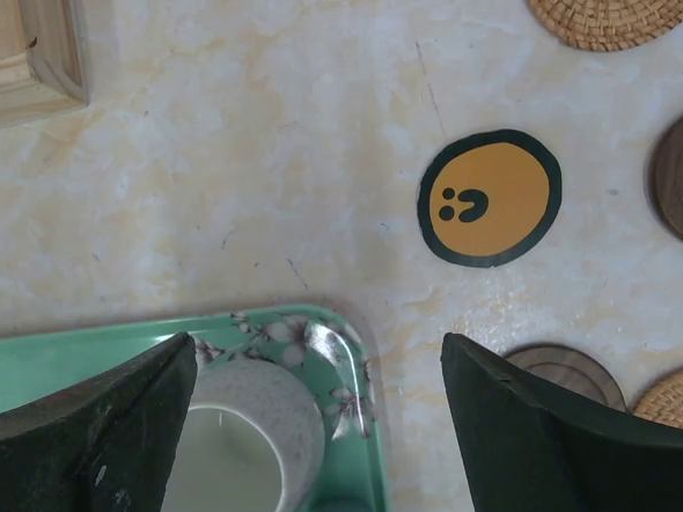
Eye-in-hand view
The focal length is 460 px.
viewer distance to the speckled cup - 231 mm
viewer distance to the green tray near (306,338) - 303 mm
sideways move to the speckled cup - left 27 mm
